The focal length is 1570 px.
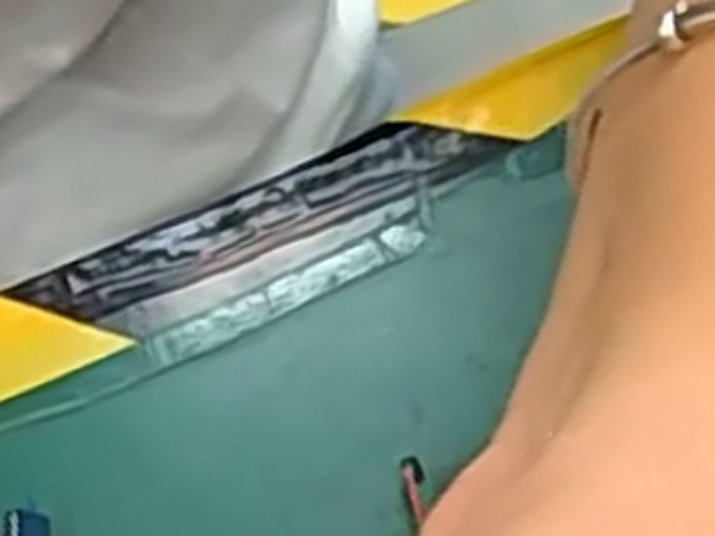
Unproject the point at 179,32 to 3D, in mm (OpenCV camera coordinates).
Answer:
(-44, -59, 389)

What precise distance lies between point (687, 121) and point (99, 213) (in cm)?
19.1

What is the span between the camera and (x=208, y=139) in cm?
38.5

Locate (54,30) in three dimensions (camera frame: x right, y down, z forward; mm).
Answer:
(-63, -50, 324)

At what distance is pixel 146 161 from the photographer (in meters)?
0.373

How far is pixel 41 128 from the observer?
36.2 centimetres

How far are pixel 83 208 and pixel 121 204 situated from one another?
0.010 m

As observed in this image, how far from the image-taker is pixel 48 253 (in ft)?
1.176

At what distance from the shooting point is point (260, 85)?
0.399m

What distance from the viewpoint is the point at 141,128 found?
374 mm

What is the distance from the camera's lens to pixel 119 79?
1.234ft

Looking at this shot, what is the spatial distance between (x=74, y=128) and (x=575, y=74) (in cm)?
13.6

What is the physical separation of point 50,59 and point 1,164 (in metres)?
0.040

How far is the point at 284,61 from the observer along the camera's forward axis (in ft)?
1.350

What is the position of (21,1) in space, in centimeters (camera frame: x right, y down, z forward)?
(-6.9, -5.5, 31.7)

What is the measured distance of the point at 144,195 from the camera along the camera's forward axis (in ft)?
1.218

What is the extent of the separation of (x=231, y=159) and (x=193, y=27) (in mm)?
35
